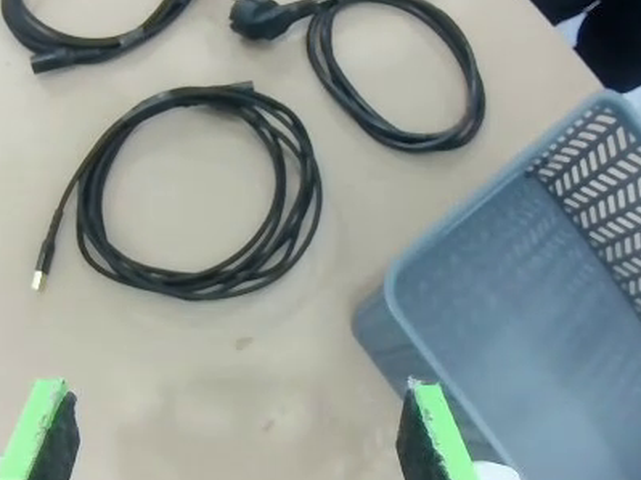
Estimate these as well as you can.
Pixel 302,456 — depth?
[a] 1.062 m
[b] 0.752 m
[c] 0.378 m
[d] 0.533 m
c
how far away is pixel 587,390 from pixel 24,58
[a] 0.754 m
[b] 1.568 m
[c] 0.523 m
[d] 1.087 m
c
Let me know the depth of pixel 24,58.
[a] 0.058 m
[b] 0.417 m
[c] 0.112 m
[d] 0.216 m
b
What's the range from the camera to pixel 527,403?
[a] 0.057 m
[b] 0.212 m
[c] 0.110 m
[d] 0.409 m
d
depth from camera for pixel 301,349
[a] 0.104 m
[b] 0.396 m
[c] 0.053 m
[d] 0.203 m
b
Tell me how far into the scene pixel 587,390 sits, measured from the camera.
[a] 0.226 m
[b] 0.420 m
b
